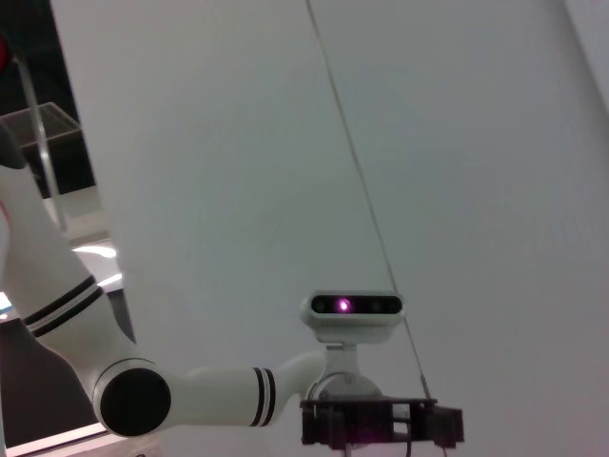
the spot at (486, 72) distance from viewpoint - 81 cm
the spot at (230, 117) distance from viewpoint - 85 cm
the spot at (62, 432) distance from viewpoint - 398 cm
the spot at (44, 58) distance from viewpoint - 322 cm
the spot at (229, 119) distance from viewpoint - 85 cm
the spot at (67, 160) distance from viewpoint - 377 cm
